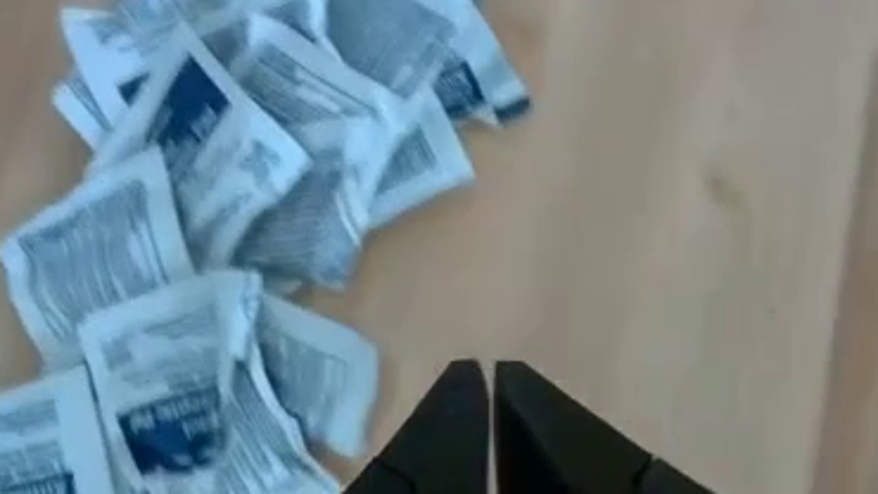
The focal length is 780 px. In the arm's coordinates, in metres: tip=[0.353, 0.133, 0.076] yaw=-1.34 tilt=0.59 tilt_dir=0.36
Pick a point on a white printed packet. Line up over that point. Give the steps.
White printed packet: pixel (20, 450)
Spot straight below the gripper: (504, 426)
Error right in the picture ≈ -0.114 m
Error up in the picture ≈ -0.007 m
Picture right, in the arm's axes = (cos(yaw), sin(yaw)) = (cos(-1.34), sin(-1.34)) = (0.229, -0.973)
Picture up, in the arm's axes = (-sin(yaw), cos(yaw)) = (0.973, 0.229)
Move = error right × picture right + error up × picture up = -0.114 × (0.229, -0.973) + (-0.007) × (0.973, 0.229) = (-0.033, 0.109) m
Goal = tip + move = (0.353, 0.133) + (-0.033, 0.109) = (0.320, 0.242) m
Distance to move = √((-0.033)² + 0.109²) = 0.114 m
Lined up already (within 0.02 m)? 0.114 ≥ 0.02, so no
